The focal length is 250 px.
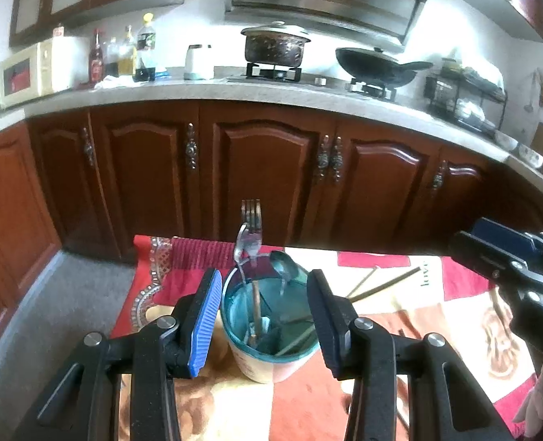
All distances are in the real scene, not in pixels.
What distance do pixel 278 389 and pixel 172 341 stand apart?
281mm

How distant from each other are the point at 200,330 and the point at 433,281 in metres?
0.504

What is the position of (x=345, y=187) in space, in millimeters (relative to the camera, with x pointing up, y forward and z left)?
(107, 790, -239)

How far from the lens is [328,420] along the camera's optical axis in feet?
0.806

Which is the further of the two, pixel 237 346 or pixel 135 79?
pixel 135 79

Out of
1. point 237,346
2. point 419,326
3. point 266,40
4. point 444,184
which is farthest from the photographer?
point 444,184

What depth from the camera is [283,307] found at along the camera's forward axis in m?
0.301

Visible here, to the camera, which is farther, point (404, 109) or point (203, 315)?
point (404, 109)

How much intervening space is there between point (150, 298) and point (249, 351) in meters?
0.244

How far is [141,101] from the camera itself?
2.024 ft

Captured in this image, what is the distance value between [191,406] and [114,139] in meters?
0.787

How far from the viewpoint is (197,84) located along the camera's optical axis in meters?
0.590

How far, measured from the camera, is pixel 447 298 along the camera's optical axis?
0.412 metres

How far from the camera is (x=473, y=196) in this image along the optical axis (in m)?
0.791

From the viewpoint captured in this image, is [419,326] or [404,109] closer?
[419,326]

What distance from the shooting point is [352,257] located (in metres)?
0.439

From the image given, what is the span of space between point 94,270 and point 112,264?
0.102 meters

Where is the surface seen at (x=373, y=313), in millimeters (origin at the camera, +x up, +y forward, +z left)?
(-165, 398, -182)

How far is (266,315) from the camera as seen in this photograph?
295 millimetres

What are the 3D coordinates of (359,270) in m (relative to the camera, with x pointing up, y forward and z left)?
(-0.090, 0.430, -0.158)

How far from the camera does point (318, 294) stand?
10.1 centimetres

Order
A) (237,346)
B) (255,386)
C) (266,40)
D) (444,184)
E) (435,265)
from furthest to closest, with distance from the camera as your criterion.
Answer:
(444,184) > (266,40) > (435,265) > (255,386) > (237,346)

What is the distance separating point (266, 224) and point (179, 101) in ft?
1.634
